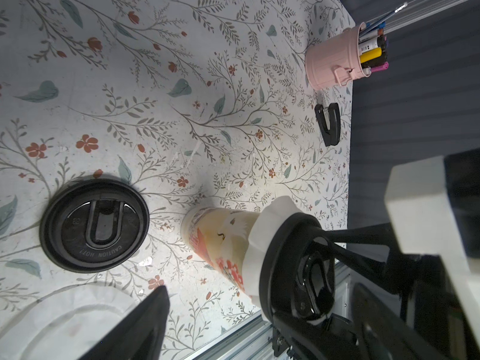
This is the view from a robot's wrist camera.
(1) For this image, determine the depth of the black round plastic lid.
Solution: 0.195m
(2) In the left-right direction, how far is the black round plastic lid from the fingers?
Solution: 0.157m left
